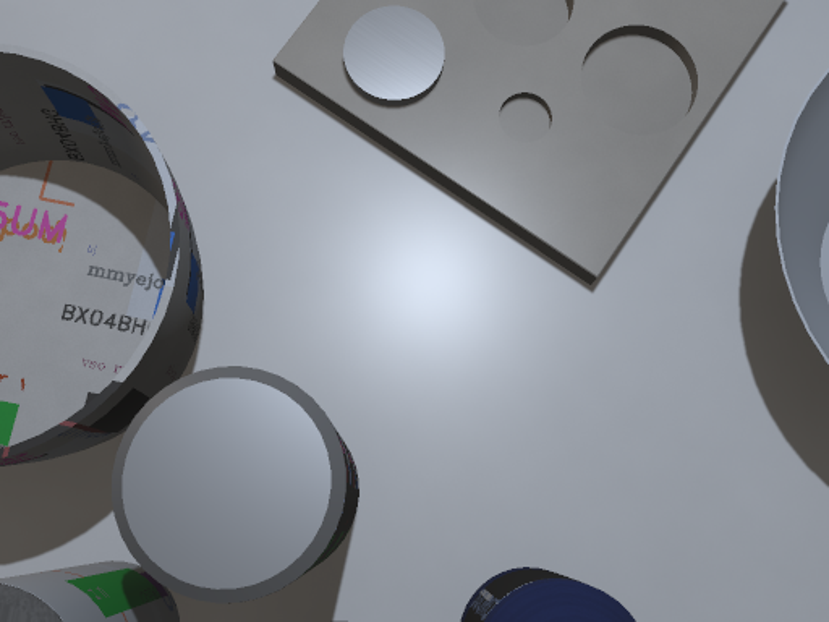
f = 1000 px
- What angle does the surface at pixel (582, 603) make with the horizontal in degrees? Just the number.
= 58
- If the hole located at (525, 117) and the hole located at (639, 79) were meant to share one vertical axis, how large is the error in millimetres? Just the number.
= 51
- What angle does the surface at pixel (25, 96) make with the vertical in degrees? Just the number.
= 4
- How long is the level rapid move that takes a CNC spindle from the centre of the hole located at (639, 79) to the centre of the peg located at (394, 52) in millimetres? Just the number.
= 103
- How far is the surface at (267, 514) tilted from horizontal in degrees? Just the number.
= 0
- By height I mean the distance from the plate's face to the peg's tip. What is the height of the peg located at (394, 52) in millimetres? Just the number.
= 7
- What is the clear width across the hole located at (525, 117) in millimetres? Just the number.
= 22
